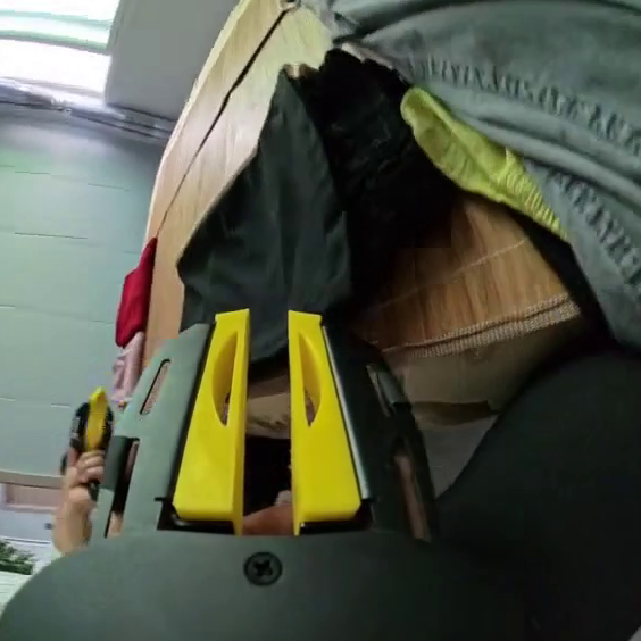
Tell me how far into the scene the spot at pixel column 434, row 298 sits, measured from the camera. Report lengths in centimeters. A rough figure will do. 20 cm
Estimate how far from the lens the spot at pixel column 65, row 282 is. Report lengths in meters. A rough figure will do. 1.69 m
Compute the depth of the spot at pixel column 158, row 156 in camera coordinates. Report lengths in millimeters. 2432 mm
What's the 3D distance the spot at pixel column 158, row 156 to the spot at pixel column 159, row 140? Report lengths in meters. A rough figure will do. 0.19 m
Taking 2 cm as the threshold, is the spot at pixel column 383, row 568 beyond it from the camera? Yep
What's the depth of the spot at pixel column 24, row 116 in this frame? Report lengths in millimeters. 1557 mm
